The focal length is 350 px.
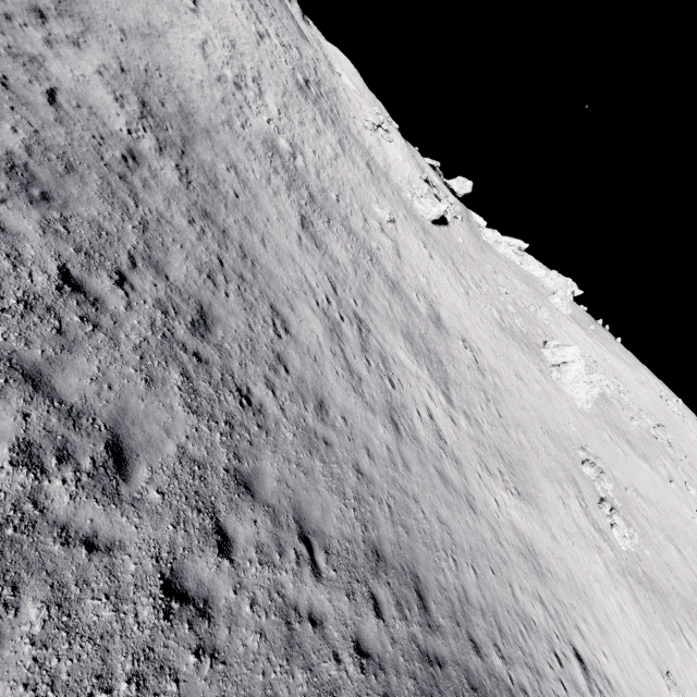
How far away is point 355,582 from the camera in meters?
7.83

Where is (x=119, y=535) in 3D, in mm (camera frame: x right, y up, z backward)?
(-3322, -2707, -5051)

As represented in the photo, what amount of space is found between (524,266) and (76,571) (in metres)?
63.4

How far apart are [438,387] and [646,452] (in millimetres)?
28159

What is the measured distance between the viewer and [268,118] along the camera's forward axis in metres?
21.2

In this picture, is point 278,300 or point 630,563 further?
point 630,563

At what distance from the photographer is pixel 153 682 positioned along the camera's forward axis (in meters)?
4.43

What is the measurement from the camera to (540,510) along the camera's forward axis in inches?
710

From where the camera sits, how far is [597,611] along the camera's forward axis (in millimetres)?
16125

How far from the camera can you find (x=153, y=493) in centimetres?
570

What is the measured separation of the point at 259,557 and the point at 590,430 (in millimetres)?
31292

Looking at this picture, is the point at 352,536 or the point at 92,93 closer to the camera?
the point at 352,536

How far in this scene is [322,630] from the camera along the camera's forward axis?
6586mm

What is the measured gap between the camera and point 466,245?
40.6 m

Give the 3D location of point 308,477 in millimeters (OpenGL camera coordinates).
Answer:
(-976, -3168, -8555)

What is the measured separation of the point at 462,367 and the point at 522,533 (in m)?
9.33

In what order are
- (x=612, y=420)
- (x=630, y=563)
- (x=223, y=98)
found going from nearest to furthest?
(x=223, y=98) → (x=630, y=563) → (x=612, y=420)

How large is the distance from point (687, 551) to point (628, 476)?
19.4 ft

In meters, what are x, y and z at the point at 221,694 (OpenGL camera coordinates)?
(-1.77, -4.84, -4.88)

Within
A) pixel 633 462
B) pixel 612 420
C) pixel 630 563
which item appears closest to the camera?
pixel 630 563

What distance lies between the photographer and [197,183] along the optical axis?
12.5 meters

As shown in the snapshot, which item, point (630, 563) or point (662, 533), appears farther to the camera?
point (662, 533)

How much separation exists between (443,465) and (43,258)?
14.1 metres
